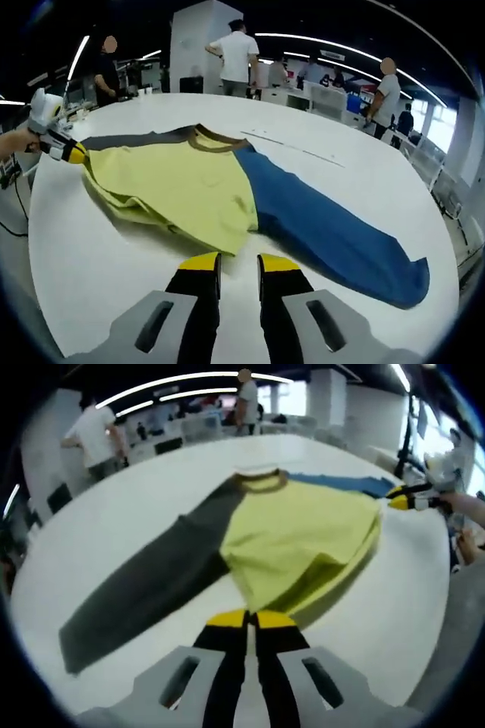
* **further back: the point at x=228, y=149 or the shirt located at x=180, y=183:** point at x=228, y=149
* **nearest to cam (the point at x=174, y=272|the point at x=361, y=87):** point at x=174, y=272
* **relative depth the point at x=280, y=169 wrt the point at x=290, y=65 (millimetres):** -4278
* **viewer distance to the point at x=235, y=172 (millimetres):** 265
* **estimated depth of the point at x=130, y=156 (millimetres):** 269
